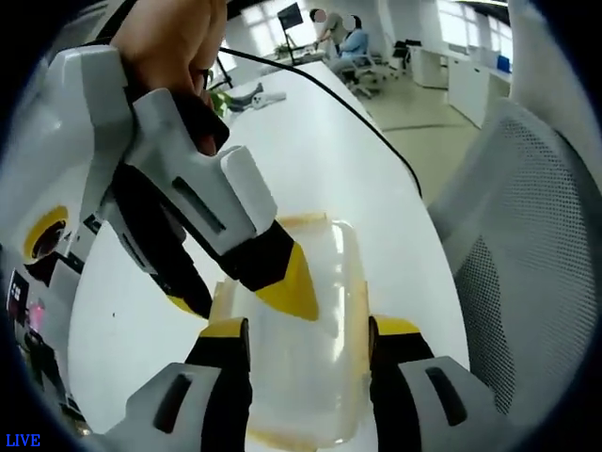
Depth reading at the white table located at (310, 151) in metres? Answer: 0.362 meters.
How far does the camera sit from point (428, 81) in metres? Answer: 2.154 meters.
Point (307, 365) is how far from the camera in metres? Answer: 0.155 meters.
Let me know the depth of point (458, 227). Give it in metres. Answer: 0.191 meters.
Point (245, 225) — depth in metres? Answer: 0.068 meters.
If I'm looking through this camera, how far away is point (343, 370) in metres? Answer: 0.145 meters.
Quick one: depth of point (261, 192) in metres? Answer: 0.071 meters.
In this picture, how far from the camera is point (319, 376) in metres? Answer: 0.147 meters.
